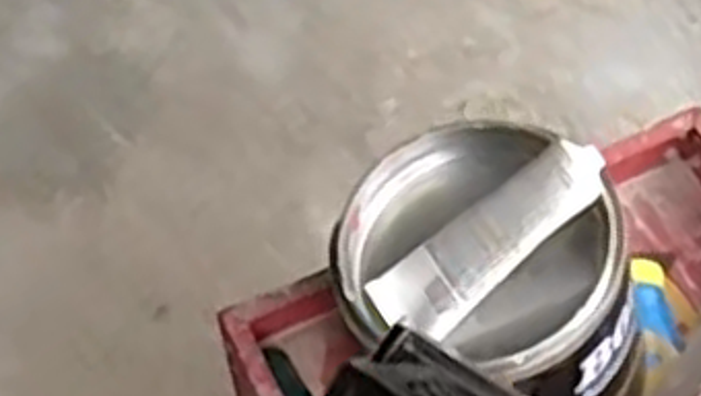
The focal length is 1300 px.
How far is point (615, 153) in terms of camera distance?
2.709 feet

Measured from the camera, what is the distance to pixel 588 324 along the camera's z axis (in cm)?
63.7

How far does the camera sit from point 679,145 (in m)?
0.853

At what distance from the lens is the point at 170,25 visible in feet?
5.985

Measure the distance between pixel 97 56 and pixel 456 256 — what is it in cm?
119.0

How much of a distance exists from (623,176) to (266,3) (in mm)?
1071

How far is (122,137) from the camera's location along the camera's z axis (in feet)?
5.722

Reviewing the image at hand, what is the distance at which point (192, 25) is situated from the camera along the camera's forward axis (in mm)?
1811

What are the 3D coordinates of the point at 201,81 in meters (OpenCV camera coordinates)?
(-0.205, -0.160, 1.786)

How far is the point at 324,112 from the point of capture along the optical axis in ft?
5.947

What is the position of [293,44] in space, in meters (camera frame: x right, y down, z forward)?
(-0.080, -0.216, 1.833)

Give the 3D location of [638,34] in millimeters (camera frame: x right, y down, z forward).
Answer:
(405, -231, 1826)

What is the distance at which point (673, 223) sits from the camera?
34.12 inches

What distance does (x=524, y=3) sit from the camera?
1.865 meters
